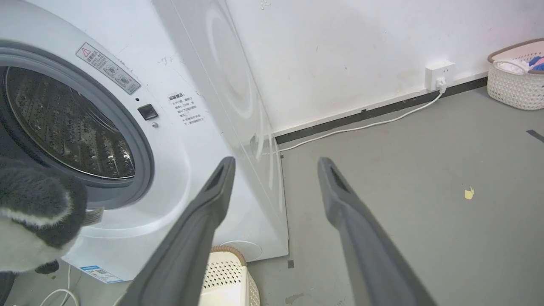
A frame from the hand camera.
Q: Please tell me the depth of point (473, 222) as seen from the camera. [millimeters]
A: Somewhere near 479 millimeters.
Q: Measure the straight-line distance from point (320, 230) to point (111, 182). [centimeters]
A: Somewhere around 56.5 centimeters.
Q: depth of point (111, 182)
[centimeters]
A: 50.4 centimeters.
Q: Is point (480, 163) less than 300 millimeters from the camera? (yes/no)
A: No
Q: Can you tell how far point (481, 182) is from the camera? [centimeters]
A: Maybe 54.2 centimeters.
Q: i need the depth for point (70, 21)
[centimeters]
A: 22.6 centimeters, roughly.
